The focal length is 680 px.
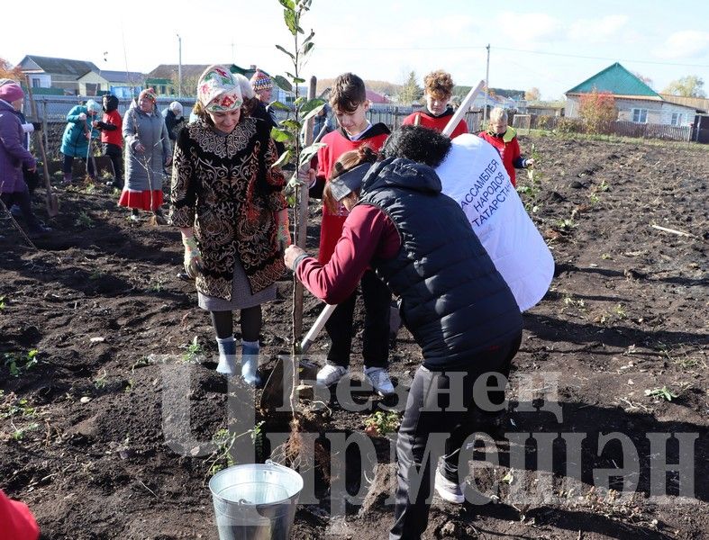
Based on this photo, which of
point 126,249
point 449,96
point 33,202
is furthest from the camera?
point 33,202

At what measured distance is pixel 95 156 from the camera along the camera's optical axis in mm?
14109

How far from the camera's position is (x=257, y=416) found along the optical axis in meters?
3.61

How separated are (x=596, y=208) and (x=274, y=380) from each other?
884cm

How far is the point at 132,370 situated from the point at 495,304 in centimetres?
265

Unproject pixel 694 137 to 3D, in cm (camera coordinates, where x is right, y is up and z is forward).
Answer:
(1921, 751, 3856)

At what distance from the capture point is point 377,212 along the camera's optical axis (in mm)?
2363

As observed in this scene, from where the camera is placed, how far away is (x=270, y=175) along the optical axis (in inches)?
146

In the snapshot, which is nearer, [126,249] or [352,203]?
[352,203]

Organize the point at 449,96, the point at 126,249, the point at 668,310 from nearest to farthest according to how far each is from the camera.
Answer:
the point at 449,96, the point at 668,310, the point at 126,249

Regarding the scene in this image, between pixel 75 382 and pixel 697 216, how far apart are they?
9.42 m

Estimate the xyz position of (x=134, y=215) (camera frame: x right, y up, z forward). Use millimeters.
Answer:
(-2942, 729, 9125)

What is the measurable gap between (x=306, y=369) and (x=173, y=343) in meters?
1.41

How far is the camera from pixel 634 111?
5747 cm

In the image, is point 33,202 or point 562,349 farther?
point 33,202

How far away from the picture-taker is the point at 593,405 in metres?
4.07

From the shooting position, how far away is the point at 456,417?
2.54 metres

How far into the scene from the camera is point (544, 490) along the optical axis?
10.8 feet

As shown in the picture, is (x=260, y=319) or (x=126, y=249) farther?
(x=126, y=249)

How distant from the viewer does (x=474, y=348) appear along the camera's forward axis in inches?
94.4

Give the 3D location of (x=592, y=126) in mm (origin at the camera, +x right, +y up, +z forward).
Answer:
(13330, 8054, 38219)

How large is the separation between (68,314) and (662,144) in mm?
32617

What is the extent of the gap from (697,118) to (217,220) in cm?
4233
